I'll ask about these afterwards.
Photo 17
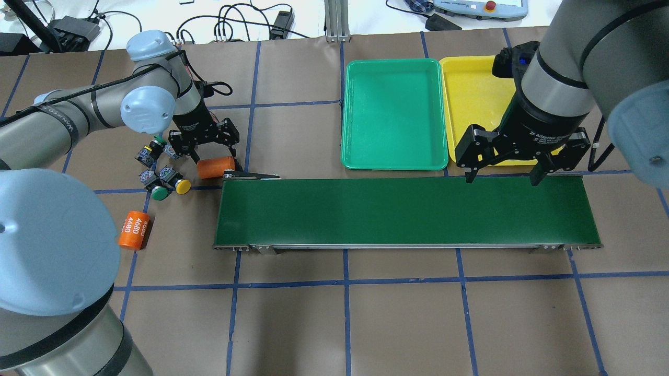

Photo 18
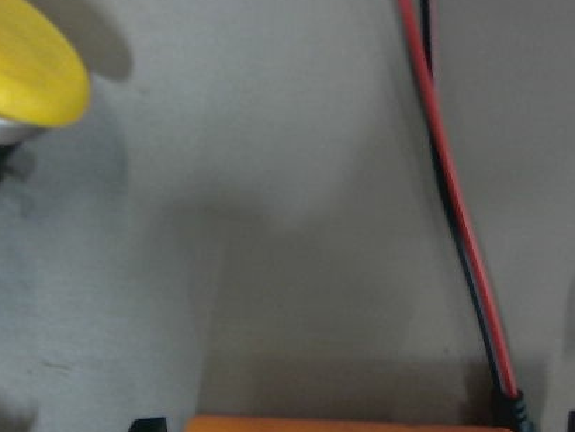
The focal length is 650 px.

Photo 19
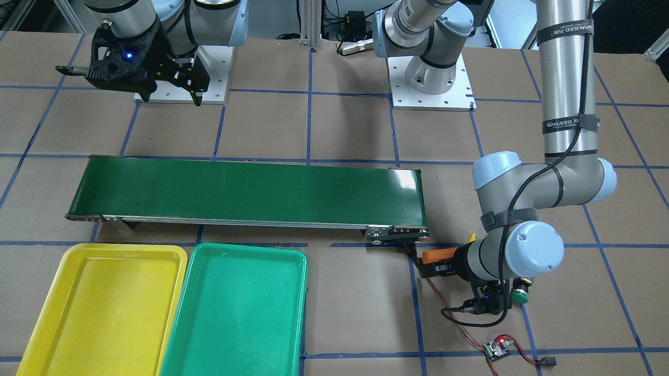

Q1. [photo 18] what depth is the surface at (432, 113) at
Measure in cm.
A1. 14.1

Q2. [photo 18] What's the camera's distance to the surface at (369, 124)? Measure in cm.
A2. 14.5

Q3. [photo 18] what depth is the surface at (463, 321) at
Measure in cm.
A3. 16.4

